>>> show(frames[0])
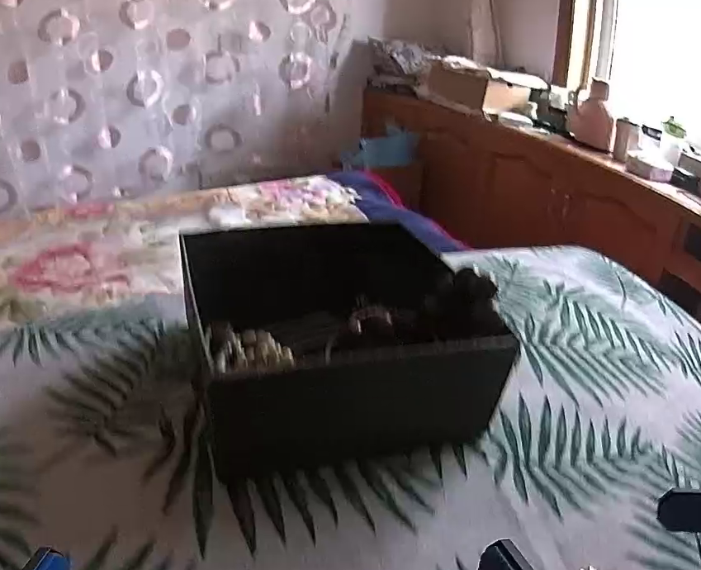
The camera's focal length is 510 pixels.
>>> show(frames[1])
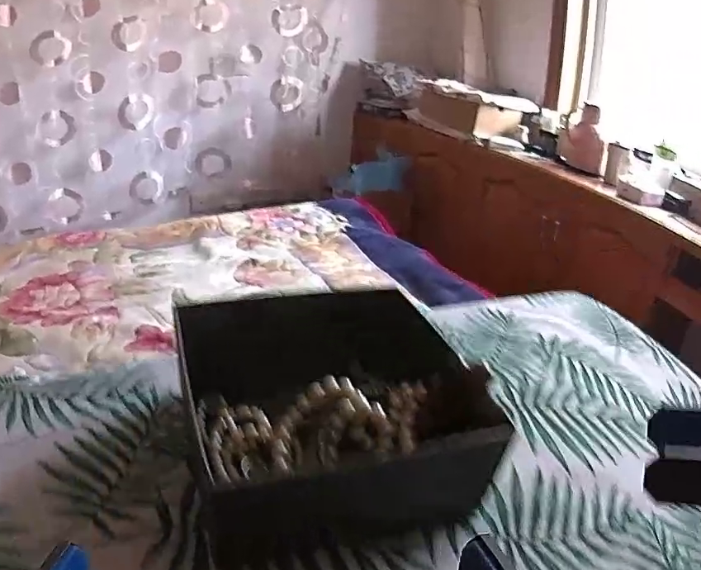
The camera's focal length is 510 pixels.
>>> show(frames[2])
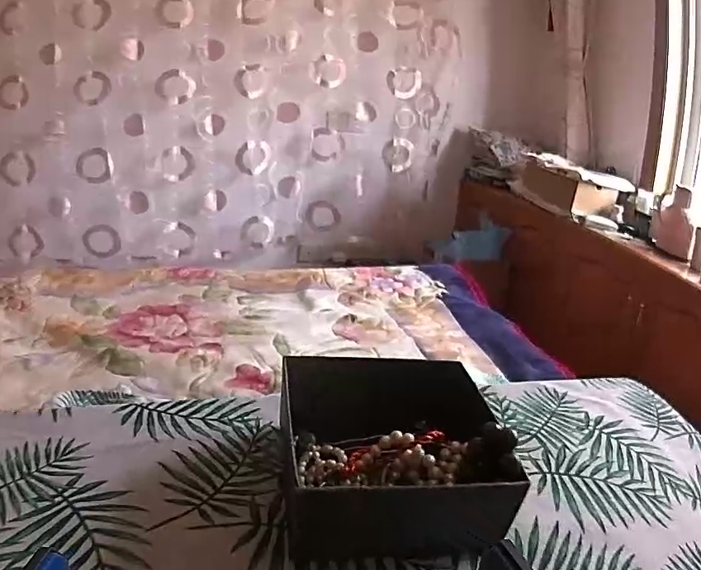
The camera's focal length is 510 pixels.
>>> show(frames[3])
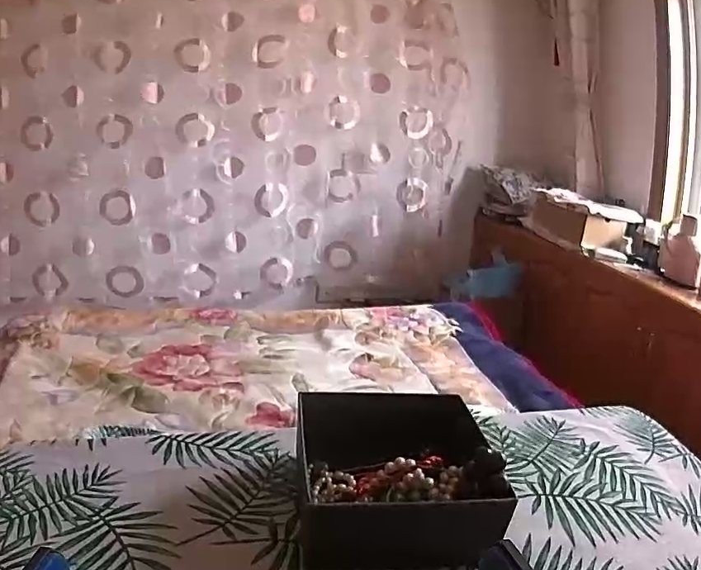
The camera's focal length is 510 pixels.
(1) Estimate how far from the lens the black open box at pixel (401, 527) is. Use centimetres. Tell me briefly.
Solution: Depth: 26.2 centimeters.
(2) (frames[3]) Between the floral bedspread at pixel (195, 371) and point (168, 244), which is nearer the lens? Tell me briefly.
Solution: The floral bedspread at pixel (195, 371).
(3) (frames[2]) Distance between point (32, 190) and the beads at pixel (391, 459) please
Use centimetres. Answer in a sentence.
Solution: It comes to 199.5 centimeters.
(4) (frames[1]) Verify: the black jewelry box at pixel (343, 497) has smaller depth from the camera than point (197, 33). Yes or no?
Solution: yes
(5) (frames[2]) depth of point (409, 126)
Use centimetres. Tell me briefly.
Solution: 215.9 centimeters from the camera.
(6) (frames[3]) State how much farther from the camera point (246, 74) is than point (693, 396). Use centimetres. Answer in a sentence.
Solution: Point (246, 74) is 71.3 centimeters farther back.
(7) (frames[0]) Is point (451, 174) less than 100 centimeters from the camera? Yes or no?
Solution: no
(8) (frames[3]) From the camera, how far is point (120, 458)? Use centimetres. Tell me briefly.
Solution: Depth: 35.5 centimeters.
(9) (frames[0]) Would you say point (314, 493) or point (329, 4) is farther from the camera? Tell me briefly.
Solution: Farther: point (329, 4)
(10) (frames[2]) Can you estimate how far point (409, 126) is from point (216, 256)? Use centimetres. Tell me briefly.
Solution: Somewhere around 100.7 centimeters.
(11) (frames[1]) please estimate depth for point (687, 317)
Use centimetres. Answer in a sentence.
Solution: It's 112.0 centimeters away.
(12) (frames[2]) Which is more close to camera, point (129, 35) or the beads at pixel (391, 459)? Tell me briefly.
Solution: The beads at pixel (391, 459), I think.
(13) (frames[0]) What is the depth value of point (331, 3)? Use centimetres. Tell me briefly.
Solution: 195.5 centimeters, roughly.
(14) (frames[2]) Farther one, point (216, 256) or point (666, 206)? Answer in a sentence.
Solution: Point (216, 256) is more distant.
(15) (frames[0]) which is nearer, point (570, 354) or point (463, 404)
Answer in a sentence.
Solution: Point (463, 404) is closer.
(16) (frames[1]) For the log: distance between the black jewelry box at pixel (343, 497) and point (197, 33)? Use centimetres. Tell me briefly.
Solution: Just about 200.3 centimeters.
